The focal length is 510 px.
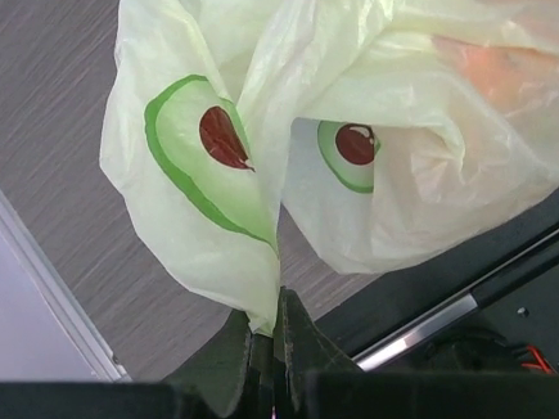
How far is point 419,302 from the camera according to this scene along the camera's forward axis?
0.345 meters

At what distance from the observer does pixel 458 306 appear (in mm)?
325

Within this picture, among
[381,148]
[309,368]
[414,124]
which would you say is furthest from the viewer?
[381,148]

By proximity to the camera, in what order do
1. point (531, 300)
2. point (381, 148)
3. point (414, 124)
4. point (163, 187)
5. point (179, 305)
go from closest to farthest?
1. point (163, 187)
2. point (414, 124)
3. point (381, 148)
4. point (531, 300)
5. point (179, 305)

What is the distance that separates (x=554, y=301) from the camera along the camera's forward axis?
30.5cm

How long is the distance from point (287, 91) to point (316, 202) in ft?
0.307

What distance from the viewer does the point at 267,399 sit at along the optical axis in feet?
0.289

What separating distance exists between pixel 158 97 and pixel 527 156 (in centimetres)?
14.9

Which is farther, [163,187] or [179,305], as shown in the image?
[179,305]

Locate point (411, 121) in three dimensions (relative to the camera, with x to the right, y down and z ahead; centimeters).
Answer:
(5.1, -3.4, 19.6)

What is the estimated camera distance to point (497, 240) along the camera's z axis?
0.325 m

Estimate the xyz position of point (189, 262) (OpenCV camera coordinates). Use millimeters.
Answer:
(-24, 14, 132)

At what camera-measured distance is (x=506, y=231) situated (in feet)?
1.060

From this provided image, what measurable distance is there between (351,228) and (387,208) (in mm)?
33

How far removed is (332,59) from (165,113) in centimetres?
7.6

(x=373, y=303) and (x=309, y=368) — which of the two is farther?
(x=373, y=303)

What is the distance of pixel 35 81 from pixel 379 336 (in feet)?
1.102

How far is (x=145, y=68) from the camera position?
0.155 metres

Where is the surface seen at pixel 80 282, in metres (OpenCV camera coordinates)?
(-0.166, 0.061, 0.418)

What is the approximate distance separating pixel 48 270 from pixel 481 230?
1.221 feet

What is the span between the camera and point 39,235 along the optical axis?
1.399ft

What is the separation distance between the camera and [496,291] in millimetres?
317
